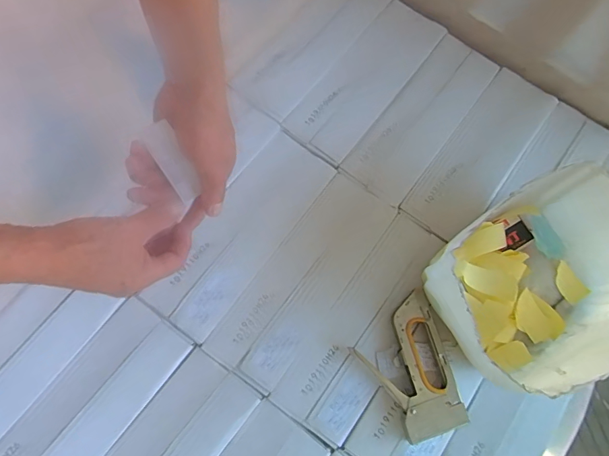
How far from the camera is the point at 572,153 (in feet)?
2.133

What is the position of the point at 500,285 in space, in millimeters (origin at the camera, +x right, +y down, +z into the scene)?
(246, 72, 520)

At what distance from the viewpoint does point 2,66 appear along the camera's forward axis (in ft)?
1.312

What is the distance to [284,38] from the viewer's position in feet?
2.366

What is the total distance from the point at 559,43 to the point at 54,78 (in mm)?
644

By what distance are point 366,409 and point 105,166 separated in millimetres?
434

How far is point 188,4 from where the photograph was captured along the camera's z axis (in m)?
0.352

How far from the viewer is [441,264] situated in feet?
1.480

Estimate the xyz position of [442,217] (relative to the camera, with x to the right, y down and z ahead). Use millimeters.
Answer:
(203, -15, 616)

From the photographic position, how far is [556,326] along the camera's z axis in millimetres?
552

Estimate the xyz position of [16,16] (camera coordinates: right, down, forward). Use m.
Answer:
(-0.244, -0.180, 0.388)

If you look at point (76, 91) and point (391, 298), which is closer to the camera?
point (76, 91)

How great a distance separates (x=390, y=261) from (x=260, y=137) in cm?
27.2

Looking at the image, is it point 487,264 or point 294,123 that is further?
point 294,123

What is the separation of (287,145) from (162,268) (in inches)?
12.70

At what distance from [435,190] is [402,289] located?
160mm

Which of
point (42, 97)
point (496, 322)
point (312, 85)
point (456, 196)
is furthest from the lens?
point (312, 85)

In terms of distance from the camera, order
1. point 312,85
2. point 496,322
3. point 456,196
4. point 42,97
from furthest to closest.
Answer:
point 312,85 > point 456,196 > point 496,322 > point 42,97

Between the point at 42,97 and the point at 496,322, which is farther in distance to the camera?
the point at 496,322

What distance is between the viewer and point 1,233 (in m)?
0.315

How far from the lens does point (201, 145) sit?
1.308 ft

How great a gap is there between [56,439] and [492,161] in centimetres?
68.8

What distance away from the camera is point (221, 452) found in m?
0.543
